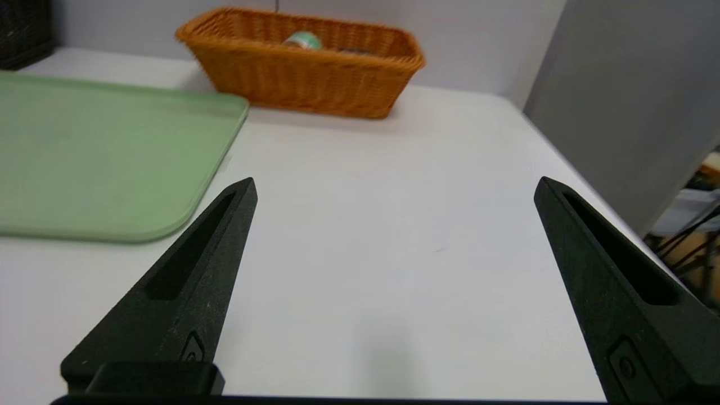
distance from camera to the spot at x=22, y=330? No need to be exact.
It's roughly 20 centimetres from the lens.
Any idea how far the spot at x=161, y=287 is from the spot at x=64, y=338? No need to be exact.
Roughly 18 centimetres in a straight line.
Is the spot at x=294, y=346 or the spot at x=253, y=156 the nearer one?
It's the spot at x=294, y=346.
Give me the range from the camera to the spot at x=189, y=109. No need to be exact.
43 centimetres, roughly.
